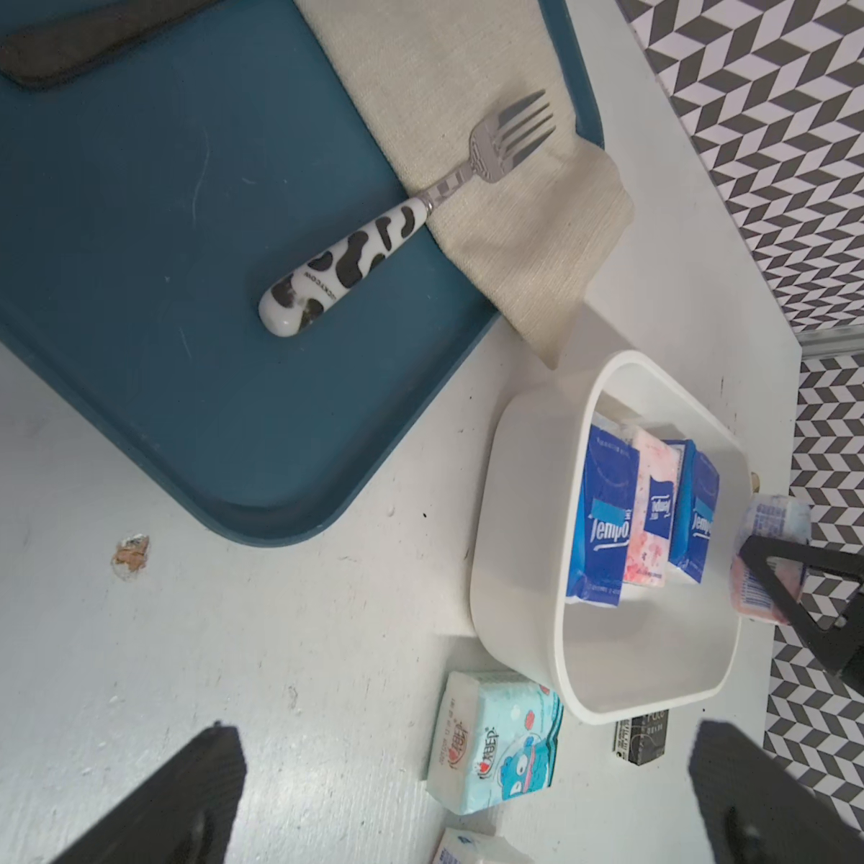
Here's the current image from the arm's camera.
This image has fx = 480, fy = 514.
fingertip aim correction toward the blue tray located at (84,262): 101 mm left, 72 mm up
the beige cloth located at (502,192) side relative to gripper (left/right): Right
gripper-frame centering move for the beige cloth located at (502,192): 34 mm right, 88 mm up
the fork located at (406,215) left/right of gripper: Left
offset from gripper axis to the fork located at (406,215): 11 mm left, 81 mm up
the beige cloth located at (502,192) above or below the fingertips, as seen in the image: Above
